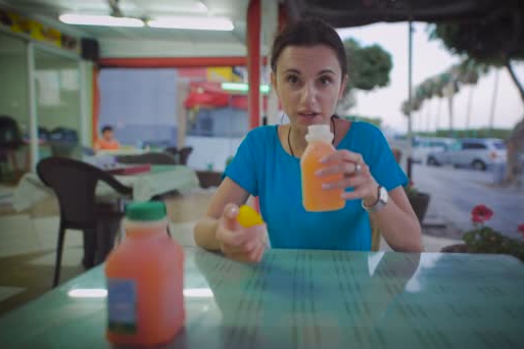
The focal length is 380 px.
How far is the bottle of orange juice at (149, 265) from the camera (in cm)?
53.7
